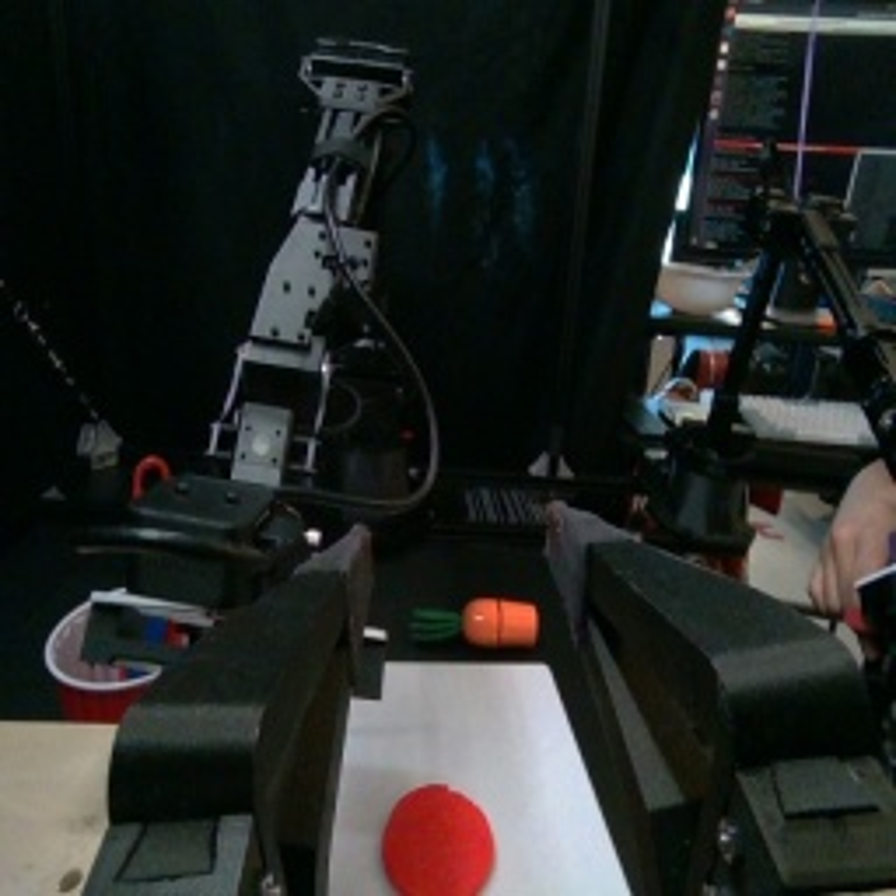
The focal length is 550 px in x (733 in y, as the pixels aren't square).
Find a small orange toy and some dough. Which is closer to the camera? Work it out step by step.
Small orange toy: pixel (495, 624), depth ≈ 52.8 cm
Dough: pixel (439, 841), depth ≈ 35.3 cm
Depths: 35.3 < 52.8
Closer to the camera: dough
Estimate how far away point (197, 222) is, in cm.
81.8
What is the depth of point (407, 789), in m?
0.39
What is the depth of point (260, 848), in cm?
6.9
